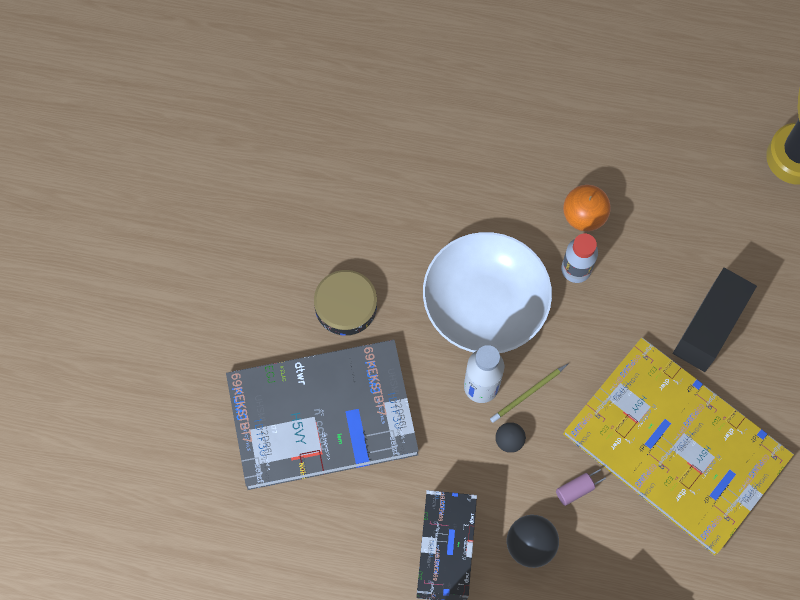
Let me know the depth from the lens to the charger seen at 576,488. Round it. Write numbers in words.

One hundred eighty-five centimetres.

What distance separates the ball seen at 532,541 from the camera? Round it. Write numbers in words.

One hundred seventy-nine centimetres.

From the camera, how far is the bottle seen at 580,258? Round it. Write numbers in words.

One hundred ninety centimetres.

